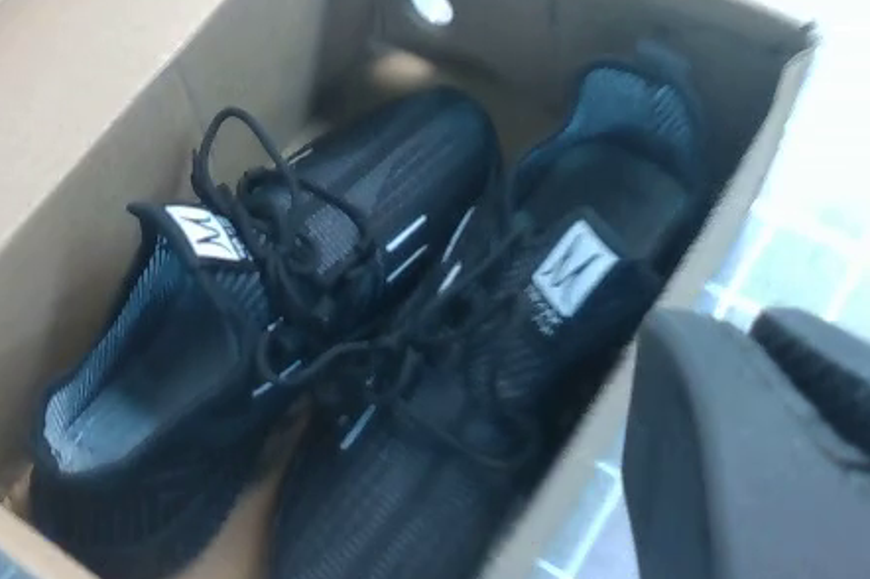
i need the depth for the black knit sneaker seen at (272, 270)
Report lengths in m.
0.463 m
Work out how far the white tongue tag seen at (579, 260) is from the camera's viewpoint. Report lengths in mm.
422 mm
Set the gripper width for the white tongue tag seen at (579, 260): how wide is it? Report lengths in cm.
2.9 cm
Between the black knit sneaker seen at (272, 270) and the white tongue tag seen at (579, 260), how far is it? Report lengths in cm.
11.6 cm
